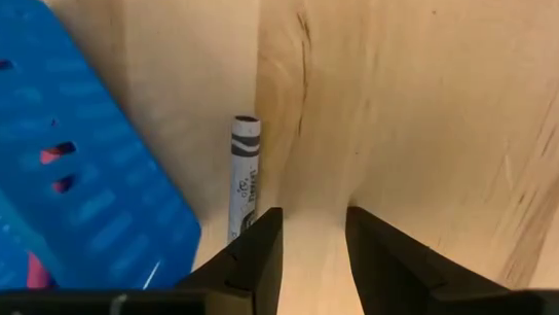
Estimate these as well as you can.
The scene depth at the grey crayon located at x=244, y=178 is 10.1 cm.
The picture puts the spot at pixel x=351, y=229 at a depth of 9.7 cm.
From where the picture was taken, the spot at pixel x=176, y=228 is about 9.6 cm away.
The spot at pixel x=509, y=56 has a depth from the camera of 8.2 cm.
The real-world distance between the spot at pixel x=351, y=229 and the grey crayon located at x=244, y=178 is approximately 3.6 cm.
